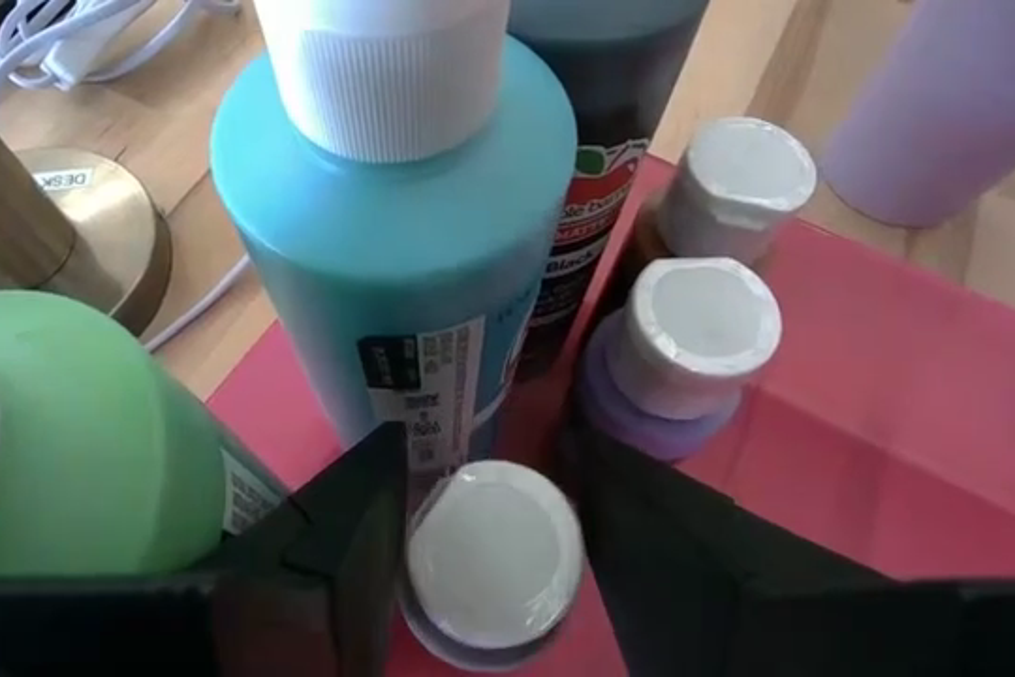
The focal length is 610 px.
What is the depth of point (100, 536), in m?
0.05
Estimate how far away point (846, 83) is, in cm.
27.0
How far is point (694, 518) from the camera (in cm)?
7.1
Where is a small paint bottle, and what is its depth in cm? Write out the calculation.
Location: (683, 346)
Opposite edges: (619, 312), (739, 393)
Size in pixels = √((739 - 619)² + (393 - 312)²) = 145 px
Actual size ≈ 2.5 cm
Depth = focal length · actual size / size in pixels = 610 · 2.5 / 145 = 10.5 cm
